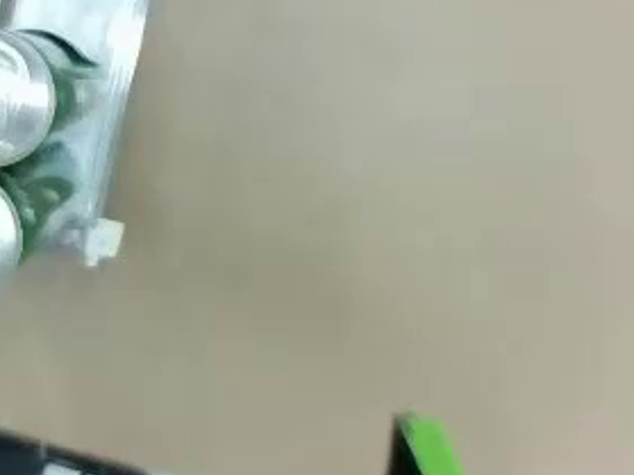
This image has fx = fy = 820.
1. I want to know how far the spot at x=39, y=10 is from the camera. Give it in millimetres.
405 mm
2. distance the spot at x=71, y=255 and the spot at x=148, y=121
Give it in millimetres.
86 mm
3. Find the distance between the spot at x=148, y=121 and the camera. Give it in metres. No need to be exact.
0.43 m
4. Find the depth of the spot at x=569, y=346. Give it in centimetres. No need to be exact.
48 cm
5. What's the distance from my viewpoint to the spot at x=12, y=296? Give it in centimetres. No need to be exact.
44 cm
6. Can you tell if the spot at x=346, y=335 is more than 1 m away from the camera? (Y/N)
N
